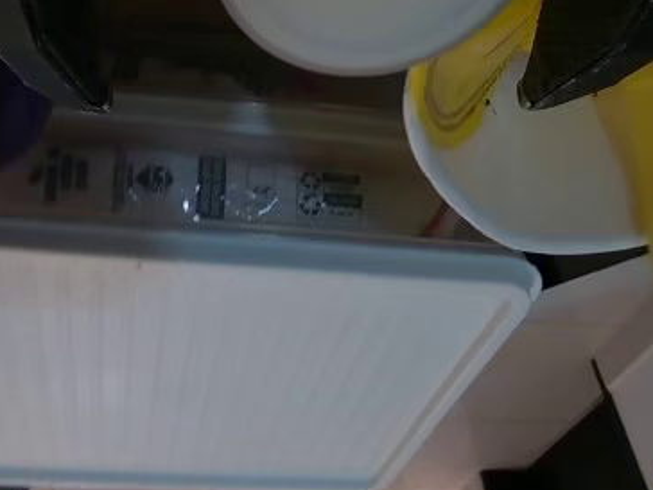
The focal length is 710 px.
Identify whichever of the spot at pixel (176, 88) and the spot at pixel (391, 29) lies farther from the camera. The spot at pixel (176, 88)
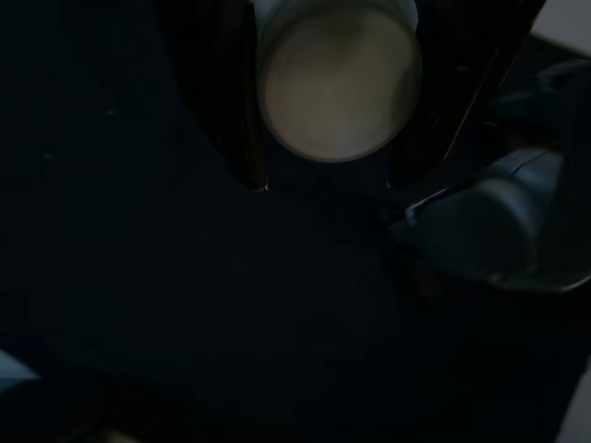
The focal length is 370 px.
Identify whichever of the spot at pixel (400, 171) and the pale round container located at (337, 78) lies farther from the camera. The spot at pixel (400, 171)
